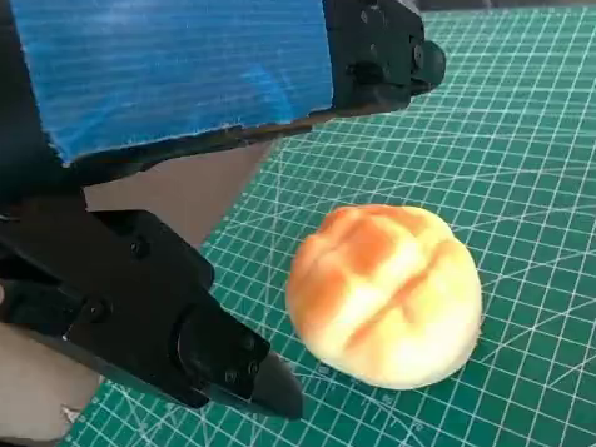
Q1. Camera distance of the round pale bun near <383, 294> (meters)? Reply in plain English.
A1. By my estimate, the round pale bun near <383, 294> is 0.174 m from the camera.

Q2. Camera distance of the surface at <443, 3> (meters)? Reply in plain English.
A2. By my estimate, the surface at <443, 3> is 1.669 m from the camera.

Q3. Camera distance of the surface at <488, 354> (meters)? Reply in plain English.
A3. By my estimate, the surface at <488, 354> is 0.187 m from the camera.

